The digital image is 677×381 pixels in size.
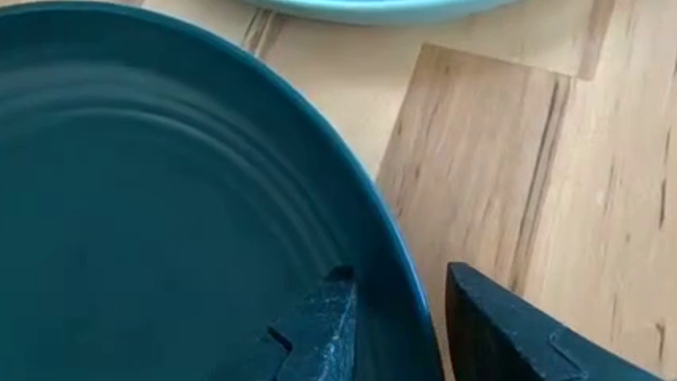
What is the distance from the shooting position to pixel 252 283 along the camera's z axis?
0.420 ft

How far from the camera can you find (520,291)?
0.393 ft

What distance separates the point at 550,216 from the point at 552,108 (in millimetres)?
27

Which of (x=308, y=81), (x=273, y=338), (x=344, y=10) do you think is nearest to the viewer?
(x=273, y=338)

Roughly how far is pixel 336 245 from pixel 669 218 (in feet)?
0.253

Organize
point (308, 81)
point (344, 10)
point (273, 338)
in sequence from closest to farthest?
point (273, 338) < point (344, 10) < point (308, 81)

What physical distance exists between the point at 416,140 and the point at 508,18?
0.135 feet

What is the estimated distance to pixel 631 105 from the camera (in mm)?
123

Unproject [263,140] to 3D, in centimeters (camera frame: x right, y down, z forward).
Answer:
(-1.8, -1.2, 12.9)

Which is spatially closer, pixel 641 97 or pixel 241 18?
pixel 641 97

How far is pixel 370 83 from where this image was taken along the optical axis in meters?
0.140

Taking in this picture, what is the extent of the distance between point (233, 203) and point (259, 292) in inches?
0.92

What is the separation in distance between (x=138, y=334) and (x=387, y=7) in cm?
10.1

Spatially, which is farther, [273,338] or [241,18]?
[241,18]

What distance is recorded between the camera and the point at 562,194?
0.123 meters

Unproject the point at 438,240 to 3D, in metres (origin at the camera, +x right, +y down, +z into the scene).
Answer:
(0.025, 0.012, 0.127)

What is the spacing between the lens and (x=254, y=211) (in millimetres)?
130

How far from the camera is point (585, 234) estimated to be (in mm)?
119

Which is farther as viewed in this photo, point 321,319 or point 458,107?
point 458,107

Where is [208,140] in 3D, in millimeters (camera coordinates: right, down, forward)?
(-33, -13, 134)

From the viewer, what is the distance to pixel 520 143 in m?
0.127

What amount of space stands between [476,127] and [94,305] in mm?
110

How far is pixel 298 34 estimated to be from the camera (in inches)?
5.84
